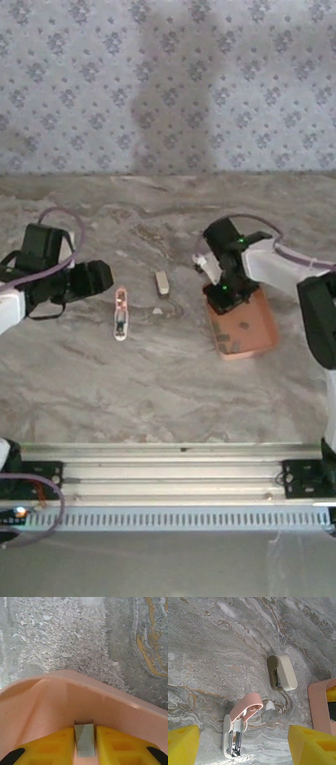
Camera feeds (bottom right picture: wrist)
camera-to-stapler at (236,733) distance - 0.196 m.
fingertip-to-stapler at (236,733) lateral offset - 0.009 m left.
